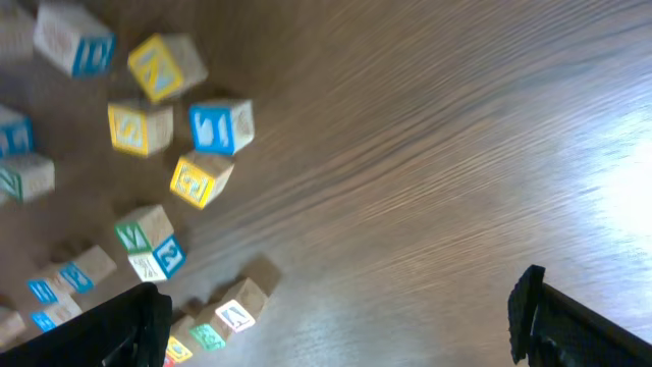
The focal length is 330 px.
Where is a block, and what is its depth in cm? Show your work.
Position in the image: (166, 65)
Endpoints: (137, 81), (195, 47)
Size in pixels = √((195 − 137)² + (81 − 47)²) = 67 px
Real size ≈ 4.4 cm
Distance from the camera = focal length × real size ÷ size in pixels = 330 × 4.4 ÷ 67 = 21.7 cm
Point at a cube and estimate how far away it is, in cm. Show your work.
Position in the image: (220, 116)
Endpoints: (192, 127), (253, 127)
Size in pixels = 253 − 192 = 61 px
Real size ≈ 4.1 cm
Distance from the camera = focal length × real size ÷ size in pixels = 330 × 4.1 ÷ 61 = 22.2 cm
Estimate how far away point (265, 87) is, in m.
0.230
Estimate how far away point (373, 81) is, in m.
0.212
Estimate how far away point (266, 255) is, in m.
0.294
